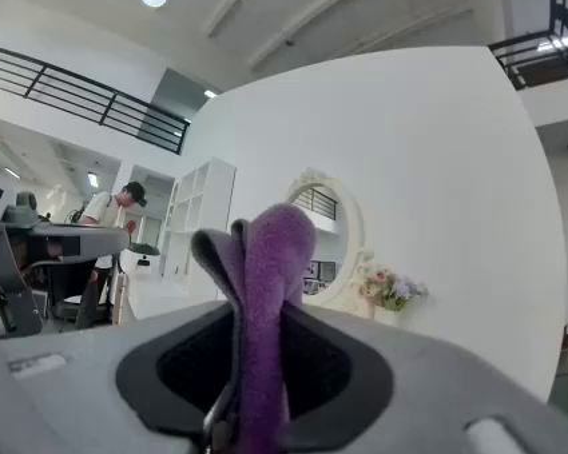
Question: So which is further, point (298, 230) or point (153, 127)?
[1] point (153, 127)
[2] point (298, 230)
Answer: [1] point (153, 127)

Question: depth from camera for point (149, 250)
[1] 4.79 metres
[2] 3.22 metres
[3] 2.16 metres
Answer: [3] 2.16 metres

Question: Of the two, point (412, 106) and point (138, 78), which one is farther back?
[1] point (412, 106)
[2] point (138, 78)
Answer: [2] point (138, 78)

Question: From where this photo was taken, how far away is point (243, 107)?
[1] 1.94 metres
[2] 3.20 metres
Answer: [1] 1.94 metres

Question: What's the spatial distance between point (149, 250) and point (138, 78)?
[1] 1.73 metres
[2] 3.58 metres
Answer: [2] 3.58 metres

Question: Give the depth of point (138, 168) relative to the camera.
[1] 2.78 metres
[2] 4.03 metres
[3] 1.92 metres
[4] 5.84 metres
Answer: [1] 2.78 metres

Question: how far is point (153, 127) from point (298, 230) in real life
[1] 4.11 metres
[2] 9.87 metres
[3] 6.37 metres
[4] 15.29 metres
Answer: [1] 4.11 metres

